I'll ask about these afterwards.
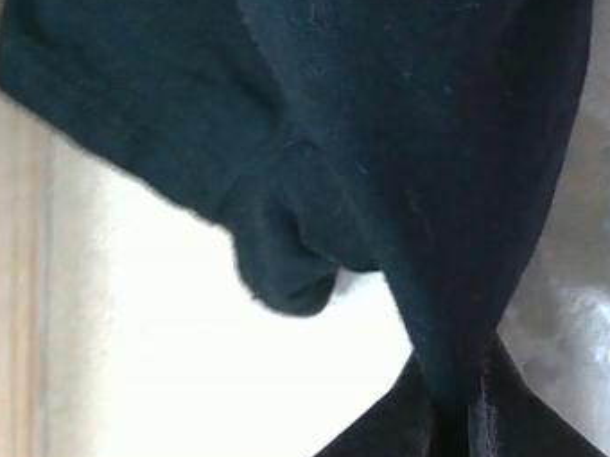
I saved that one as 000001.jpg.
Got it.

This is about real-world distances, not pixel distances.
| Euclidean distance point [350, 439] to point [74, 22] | 13.7 centimetres |
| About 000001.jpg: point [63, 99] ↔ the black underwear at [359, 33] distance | 10.2 centimetres |
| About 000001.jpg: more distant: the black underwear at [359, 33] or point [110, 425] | point [110, 425] |
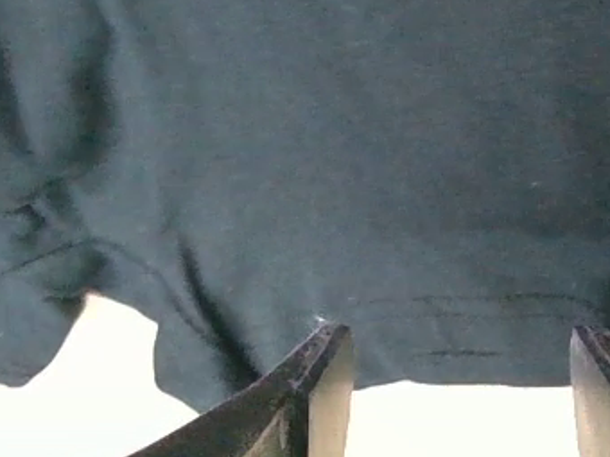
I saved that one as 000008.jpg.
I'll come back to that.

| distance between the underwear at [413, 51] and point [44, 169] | 9.7 centimetres |
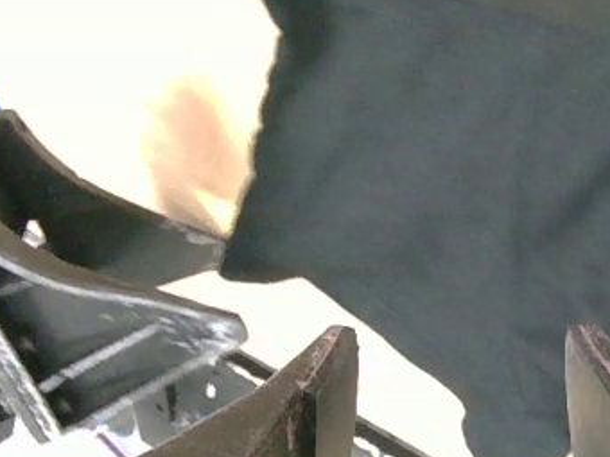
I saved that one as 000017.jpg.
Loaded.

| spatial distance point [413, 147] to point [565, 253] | 7.1 centimetres |
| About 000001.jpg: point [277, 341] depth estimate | 21.1 centimetres |
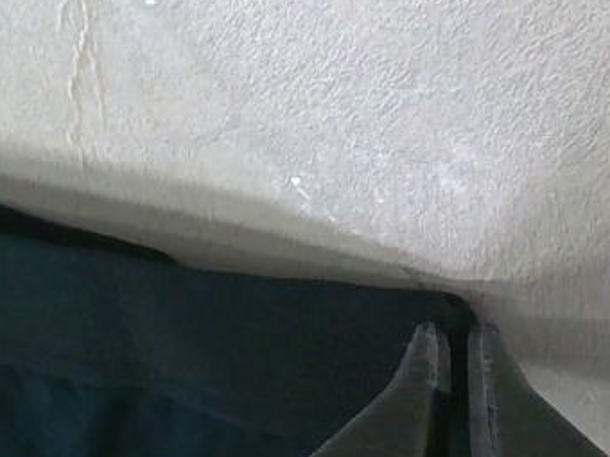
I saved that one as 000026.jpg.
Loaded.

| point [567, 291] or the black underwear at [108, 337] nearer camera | point [567, 291] |
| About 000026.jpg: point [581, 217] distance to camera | 12.6 centimetres |
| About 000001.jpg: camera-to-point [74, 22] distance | 19.2 centimetres |
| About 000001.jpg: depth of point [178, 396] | 23.4 centimetres |
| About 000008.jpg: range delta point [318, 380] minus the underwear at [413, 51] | -2.6 centimetres |
